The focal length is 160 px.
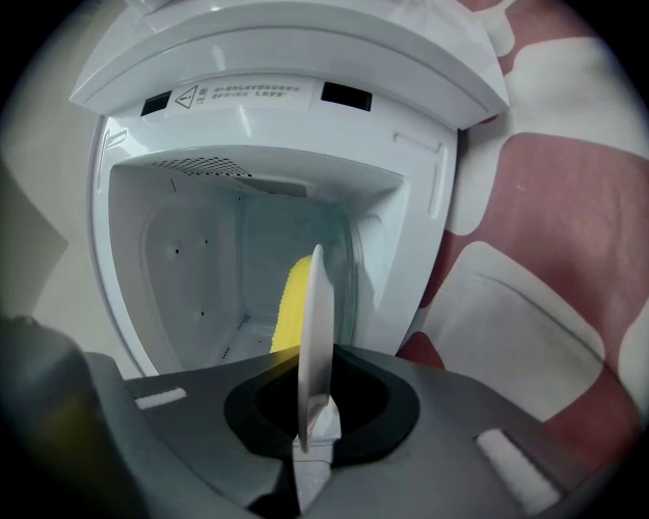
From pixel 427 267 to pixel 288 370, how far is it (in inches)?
3.70

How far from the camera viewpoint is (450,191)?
69 millimetres

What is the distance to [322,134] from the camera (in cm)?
6.0

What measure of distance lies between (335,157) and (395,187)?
1.54 inches

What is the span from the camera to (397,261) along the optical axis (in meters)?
0.082

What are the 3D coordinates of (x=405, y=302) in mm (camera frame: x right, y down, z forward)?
(49, 26, 87)

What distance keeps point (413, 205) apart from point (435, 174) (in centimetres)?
2.1

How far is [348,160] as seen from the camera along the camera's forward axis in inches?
2.60

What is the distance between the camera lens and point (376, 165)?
0.066 metres

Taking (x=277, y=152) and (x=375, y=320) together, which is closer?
(x=277, y=152)

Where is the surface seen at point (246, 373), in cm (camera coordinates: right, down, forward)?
(-3.5, 5.0, 5.6)

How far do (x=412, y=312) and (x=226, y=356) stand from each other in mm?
278

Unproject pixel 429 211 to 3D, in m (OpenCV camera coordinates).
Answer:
(0.055, -0.026, 0.072)

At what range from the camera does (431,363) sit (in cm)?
9.3

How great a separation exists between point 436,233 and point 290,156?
8.7cm

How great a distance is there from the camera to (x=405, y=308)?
0.290ft

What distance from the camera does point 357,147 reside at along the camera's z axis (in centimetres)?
6.3

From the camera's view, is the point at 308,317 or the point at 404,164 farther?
the point at 308,317

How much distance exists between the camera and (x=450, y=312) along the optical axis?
8.8cm

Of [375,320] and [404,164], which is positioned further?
[375,320]
